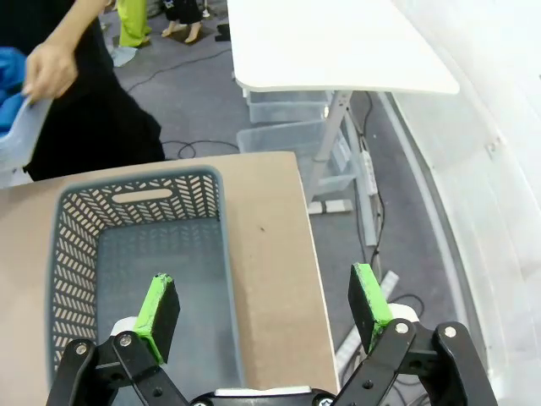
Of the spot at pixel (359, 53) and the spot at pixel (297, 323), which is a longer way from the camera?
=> spot at pixel (359, 53)
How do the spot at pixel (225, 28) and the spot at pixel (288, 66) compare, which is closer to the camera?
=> spot at pixel (288, 66)
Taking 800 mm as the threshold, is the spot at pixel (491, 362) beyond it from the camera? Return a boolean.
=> True
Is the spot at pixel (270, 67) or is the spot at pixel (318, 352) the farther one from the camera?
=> spot at pixel (270, 67)
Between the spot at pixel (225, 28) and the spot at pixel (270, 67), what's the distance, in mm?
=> 1899
